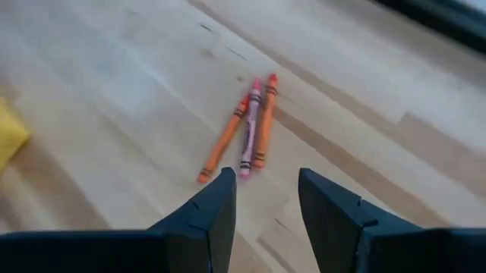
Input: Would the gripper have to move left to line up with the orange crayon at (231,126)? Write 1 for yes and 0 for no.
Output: 1
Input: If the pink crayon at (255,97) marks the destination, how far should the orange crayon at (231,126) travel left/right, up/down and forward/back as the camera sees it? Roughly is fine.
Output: right: 22mm; up: 27mm; forward: 1mm
